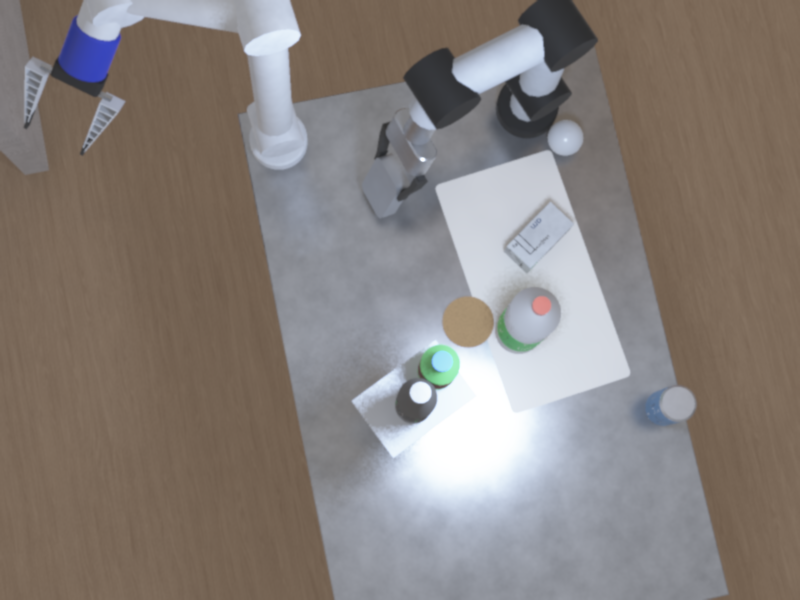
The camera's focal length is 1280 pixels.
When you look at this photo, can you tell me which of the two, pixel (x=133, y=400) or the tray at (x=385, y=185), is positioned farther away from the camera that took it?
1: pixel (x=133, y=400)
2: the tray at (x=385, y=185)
1
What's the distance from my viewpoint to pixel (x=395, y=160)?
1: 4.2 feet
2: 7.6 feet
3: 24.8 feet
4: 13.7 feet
2
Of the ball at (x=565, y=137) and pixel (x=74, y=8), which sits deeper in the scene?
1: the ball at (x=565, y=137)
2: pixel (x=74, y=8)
2
